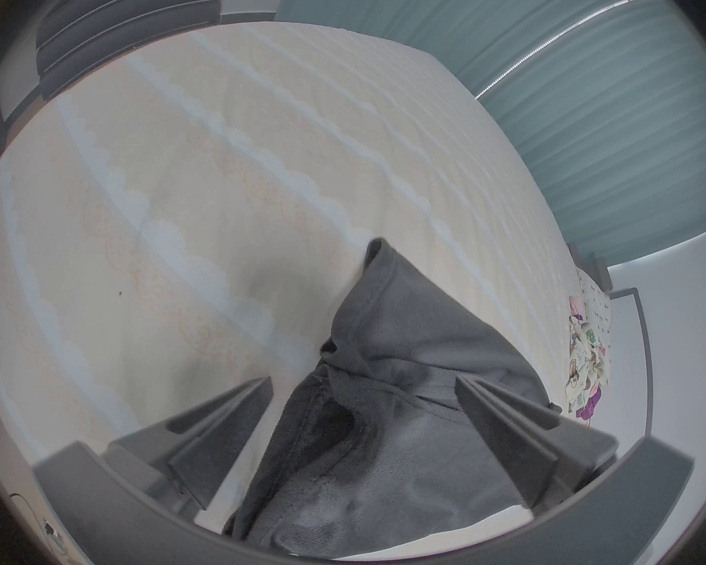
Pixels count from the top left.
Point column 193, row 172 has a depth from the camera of 91 millimetres.
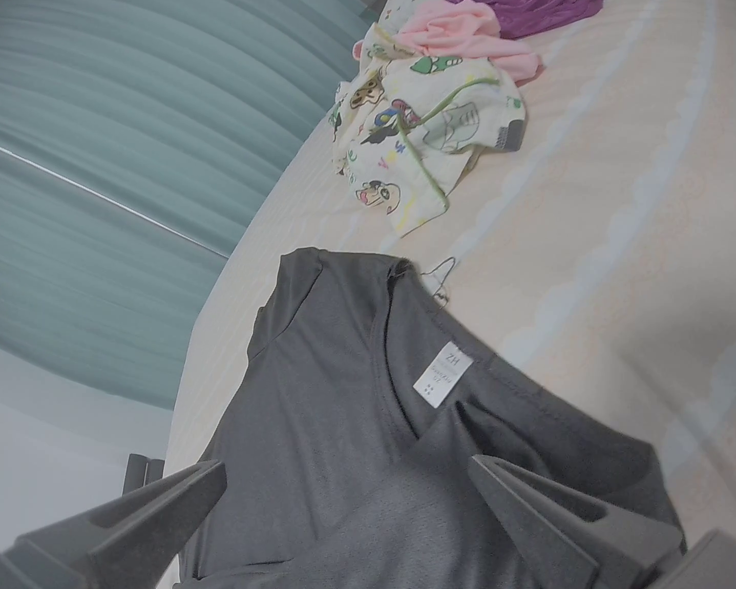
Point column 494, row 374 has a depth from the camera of 118 millimetres.
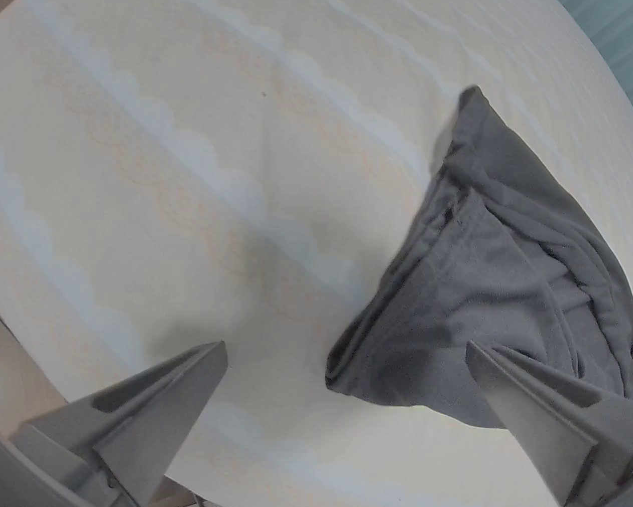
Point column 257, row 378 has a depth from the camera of 101 millimetres.
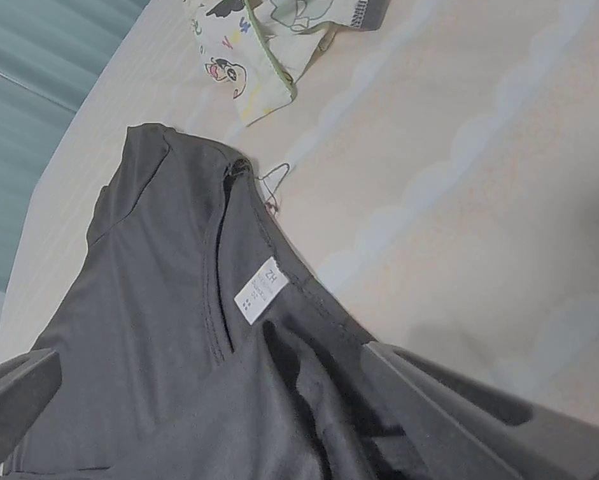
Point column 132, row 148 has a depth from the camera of 339 millimetres.
